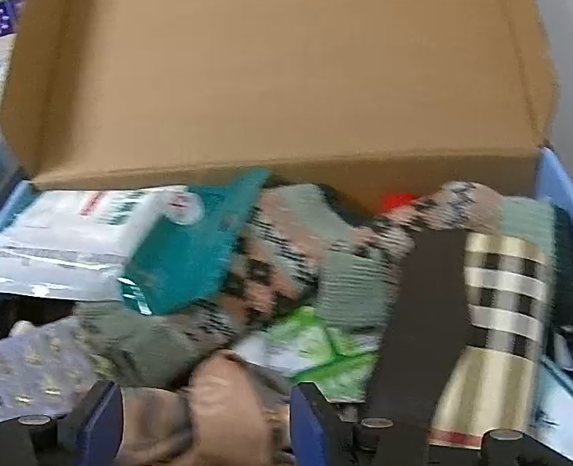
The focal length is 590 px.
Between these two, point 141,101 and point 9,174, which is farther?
point 9,174

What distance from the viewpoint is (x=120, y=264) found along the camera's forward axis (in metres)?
0.273

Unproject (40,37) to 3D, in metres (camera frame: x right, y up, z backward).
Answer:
(-0.168, 0.139, -0.372)

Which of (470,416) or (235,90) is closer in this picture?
(470,416)

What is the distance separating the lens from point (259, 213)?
302mm

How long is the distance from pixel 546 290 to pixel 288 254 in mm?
118

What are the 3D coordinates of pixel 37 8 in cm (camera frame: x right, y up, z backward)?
(-16.9, 15.9, -36.7)

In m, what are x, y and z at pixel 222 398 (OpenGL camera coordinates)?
(-0.021, -0.056, -0.195)

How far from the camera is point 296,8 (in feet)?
1.252

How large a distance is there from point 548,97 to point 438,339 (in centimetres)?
17.0

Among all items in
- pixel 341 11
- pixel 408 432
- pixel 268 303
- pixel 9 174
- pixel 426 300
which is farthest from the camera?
pixel 9 174

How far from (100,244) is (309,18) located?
0.673 ft

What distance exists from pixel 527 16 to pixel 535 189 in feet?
0.340

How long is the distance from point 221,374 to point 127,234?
0.382 ft

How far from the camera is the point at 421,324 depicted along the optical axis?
22.4 cm

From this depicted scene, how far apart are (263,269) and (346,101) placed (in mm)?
133

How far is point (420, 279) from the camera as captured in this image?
0.782 feet

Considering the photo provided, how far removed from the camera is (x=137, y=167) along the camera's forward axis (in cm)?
35.5

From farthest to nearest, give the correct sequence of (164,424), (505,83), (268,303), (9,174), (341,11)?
(9,174), (341,11), (505,83), (268,303), (164,424)

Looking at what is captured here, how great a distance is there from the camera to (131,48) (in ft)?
1.277

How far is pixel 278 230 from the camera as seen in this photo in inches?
11.51

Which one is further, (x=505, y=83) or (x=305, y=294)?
(x=505, y=83)

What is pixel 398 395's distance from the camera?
20.7 centimetres
